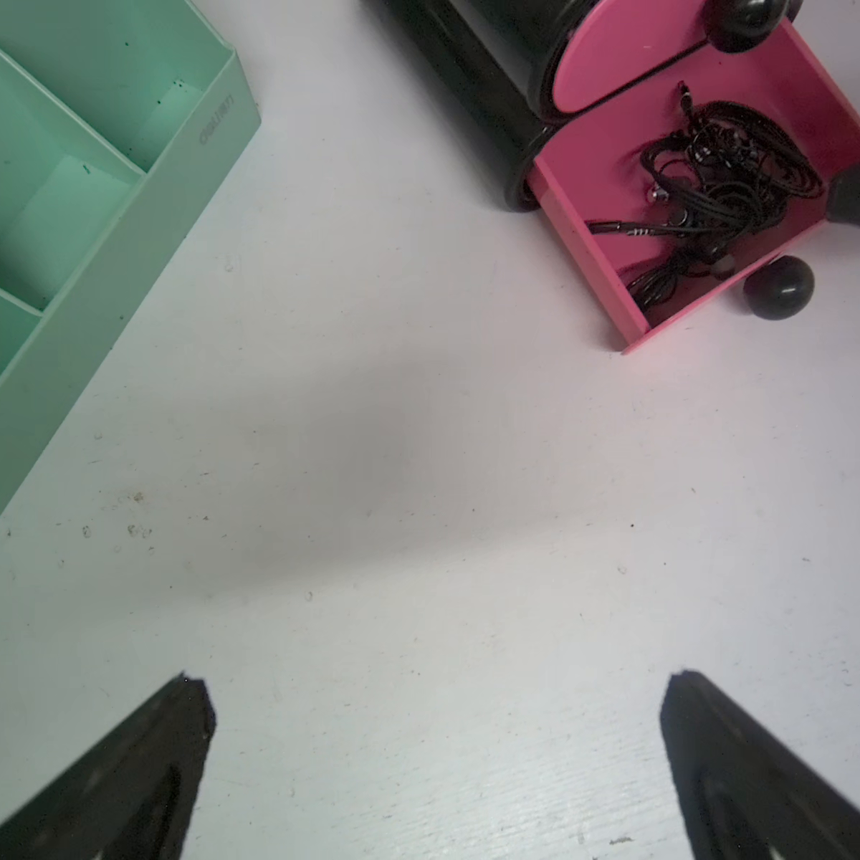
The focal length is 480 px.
Expressed in the hand's own frame, the displacement to the pink plastic drawer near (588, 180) is 87 mm to the right, 80 mm up and 248 mm forward.
The lateral offset of the mint green file organizer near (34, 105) from the gripper fingertips is 185 mm to the left.
In the wrist camera frame, the gripper points at the mint green file organizer by going up.
In the pointing direction, the distance still to close between the jaws and the mint green file organizer is 196 mm.
